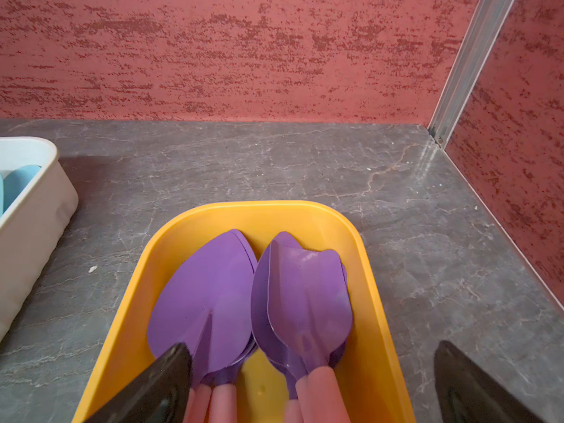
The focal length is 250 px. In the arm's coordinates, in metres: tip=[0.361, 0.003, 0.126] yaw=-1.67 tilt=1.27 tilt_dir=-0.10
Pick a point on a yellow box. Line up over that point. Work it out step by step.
Yellow box: at (368, 372)
Spot straight below the gripper: (306, 403)
Gap right in the picture ≈ 0.041 m
Gap up in the picture ≈ 0.018 m
Picture right, in the arm's axes = (cos(yaw), sin(yaw)) = (cos(-1.67), sin(-1.67)) = (-0.099, -0.995)
Picture up, in the arm's axes = (-sin(yaw), cos(yaw)) = (0.995, -0.099)
Move = gap right × picture right + gap up × picture up = 0.041 × (-0.099, -0.995) + 0.018 × (0.995, -0.099) = (0.014, -0.043) m
New position = tip + move = (0.361, 0.003) + (0.014, -0.043) = (0.375, -0.040) m
Distance to move = √(0.014² + (-0.043)²) = 0.045 m
Lined up before the move (within 0.02 m)? 0.045 ≥ 0.02, so no
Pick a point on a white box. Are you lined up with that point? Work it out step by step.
White box: at (15, 238)
Spot straight below the gripper: (306, 403)
Gap right in the picture ≈ -0.238 m
Gap up in the picture ≈ 0.096 m
Picture right, in the arm's axes = (cos(yaw), sin(yaw)) = (cos(-1.67), sin(-1.67)) = (-0.099, -0.995)
Picture up, in the arm's axes = (-sin(yaw), cos(yaw)) = (0.995, -0.099)
Move = gap right × picture right + gap up × picture up = -0.238 × (-0.099, -0.995) + 0.096 × (0.995, -0.099) = (0.119, 0.227) m
New position = tip + move = (0.361, 0.003) + (0.119, 0.227) = (0.480, 0.230) m
Distance to move = √(0.119² + 0.227²) = 0.256 m
Lined up (within 0.02 m)? 0.256 ≥ 0.02, so no
